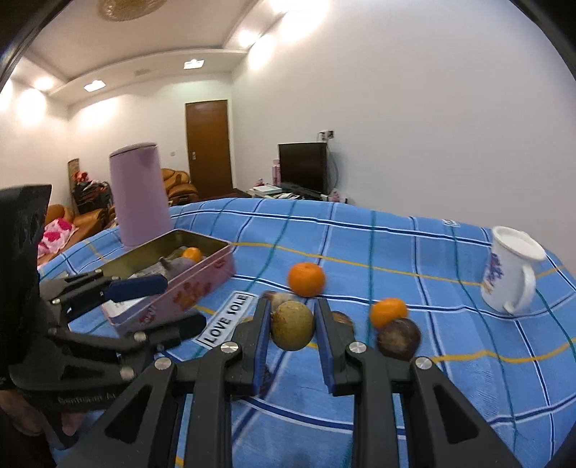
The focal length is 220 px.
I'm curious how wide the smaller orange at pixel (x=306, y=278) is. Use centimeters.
4.6 cm

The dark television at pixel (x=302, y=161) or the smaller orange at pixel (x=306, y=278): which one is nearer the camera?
The smaller orange

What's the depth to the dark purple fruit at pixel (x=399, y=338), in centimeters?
16.4 cm

